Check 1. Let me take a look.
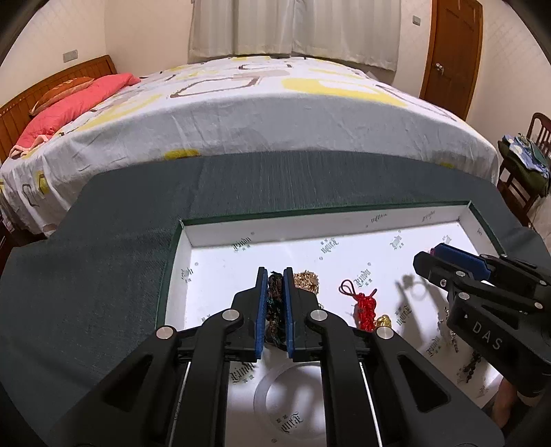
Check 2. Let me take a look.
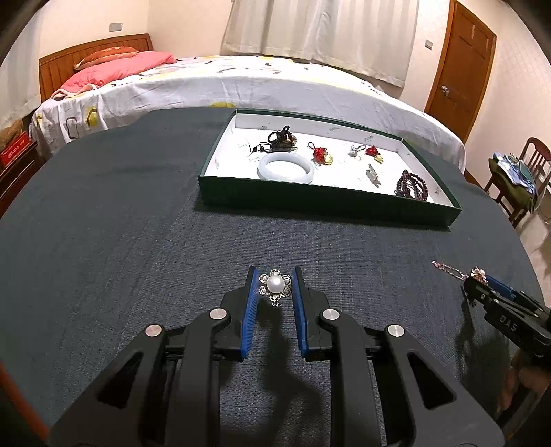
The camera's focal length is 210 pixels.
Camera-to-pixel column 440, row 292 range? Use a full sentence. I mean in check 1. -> From where the picture was taken, pixel column 440, row 292 is about 145 millimetres away.
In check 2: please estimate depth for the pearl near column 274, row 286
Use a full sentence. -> The z-distance from the camera to the pearl near column 274, row 286 is 118 millimetres.
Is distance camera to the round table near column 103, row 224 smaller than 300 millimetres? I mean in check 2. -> yes
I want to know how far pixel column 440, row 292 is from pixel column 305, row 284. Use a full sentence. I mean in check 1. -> The estimated distance from pixel column 305, row 284 to pixel column 440, row 292 is 132 millimetres.
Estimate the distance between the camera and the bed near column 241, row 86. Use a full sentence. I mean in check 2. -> Relative to the camera, the bed near column 241, row 86 sits at a depth of 488 millimetres.
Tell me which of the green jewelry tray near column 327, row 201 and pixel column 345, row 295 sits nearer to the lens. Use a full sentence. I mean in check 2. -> Comparing the green jewelry tray near column 327, row 201 and pixel column 345, row 295, the smaller distance from the camera belongs to pixel column 345, row 295.
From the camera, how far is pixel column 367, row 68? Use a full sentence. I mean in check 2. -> The z-distance from the camera to pixel column 367, row 68 is 1353 millimetres.
